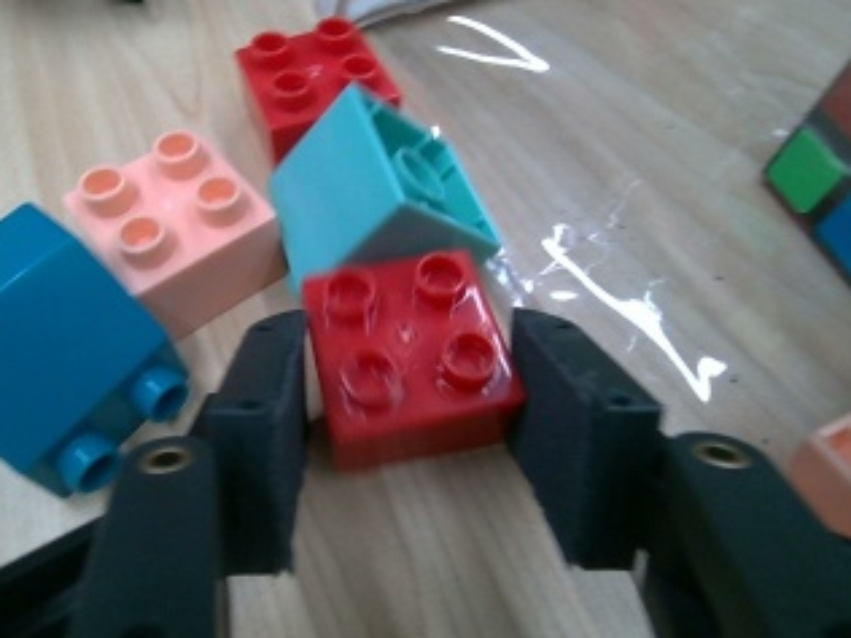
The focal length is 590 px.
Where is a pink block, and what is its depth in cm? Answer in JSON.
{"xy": [176, 219], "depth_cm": 11.1}
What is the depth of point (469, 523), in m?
0.100
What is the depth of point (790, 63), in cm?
16.5
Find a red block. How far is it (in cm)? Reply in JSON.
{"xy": [421, 391], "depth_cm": 8.2}
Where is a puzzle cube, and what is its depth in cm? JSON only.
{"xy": [849, 168], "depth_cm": 12.0}
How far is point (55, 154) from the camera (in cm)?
14.9
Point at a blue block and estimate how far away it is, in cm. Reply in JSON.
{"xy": [14, 335], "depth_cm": 8.9}
